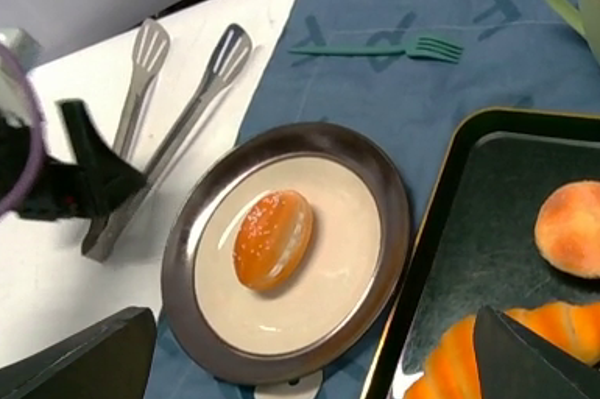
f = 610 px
Give me the width of the round dark-rimmed cream plate, please.
=> Approximately 22.2 cm.
Estimate depth: the black gold-rimmed rectangular tray.
=> Depth: 44.2 cm.
Is the round dark-rimmed cream plate or is the small golden-orange oval bread at x=589, y=223 the farther one from the camera?
=> The round dark-rimmed cream plate, by depth.
If I'm looking through this camera, how far away is the green fork?
=> Its depth is about 53.0 cm.
